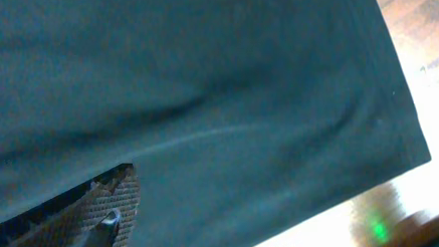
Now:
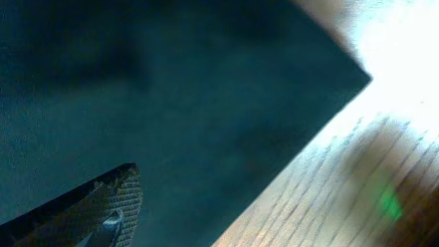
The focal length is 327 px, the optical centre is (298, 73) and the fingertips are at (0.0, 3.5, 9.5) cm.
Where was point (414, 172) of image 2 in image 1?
[401, 217]
